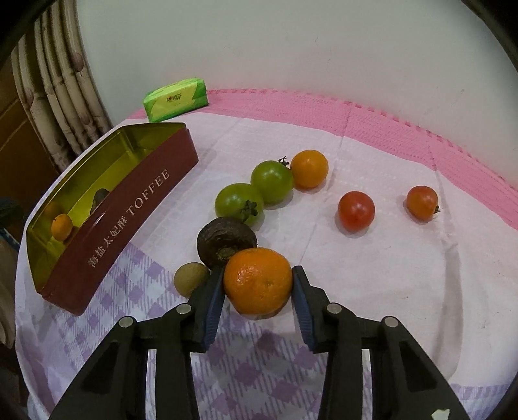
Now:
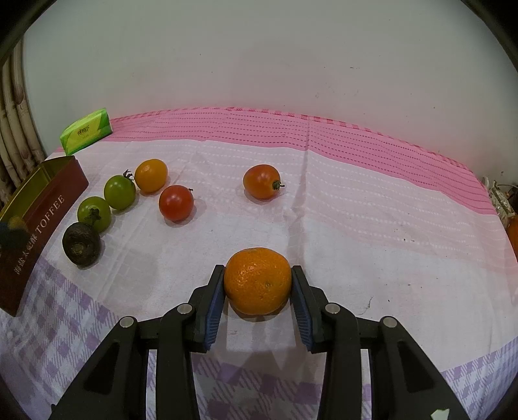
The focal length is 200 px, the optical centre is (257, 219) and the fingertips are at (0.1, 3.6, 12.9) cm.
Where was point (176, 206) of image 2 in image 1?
[359, 216]
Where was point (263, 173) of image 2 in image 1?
[428, 196]
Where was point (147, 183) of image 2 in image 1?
[307, 179]
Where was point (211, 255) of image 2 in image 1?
[393, 274]
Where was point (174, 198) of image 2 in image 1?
[360, 208]
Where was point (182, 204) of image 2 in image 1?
[366, 215]
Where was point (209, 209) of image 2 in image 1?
[381, 222]
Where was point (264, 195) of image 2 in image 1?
[425, 216]
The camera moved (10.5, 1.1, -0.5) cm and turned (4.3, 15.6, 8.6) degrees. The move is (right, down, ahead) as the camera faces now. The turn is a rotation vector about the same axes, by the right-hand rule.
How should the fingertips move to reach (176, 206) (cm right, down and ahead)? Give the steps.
In image 1: (359, 216)
Lens distortion: too large to triangulate
Estimated depth ≈ 15.2 cm
Right of the camera ≈ -6.6 cm
Down from the camera ≈ -1.0 cm
From the fingertips = (right, down, depth) − fingertips = (-6.6, -1.0, 15.2) − (0.1, 3.6, 12.9) = (-6.7, -4.6, 2.3) cm
Would closing now pinch that exact spot? no
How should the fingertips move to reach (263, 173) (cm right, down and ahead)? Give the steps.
In image 1: (428, 196)
Lens distortion: too large to triangulate
Estimated depth ≈ 17.1 cm
Right of the camera = (x − centre x) × depth / focal length = (263 − 257) × 17.1 / 200 = 0.5 cm
Down from the camera = (y − centre y) × depth / focal length = (173 − 219) × 17.1 / 200 = -3.9 cm
From the fingertips = (right, down, depth) − fingertips = (0.5, -3.9, 17.1) − (0.1, 3.6, 12.9) = (0.4, -7.5, 4.2) cm
Would closing now pinch that exact spot? no
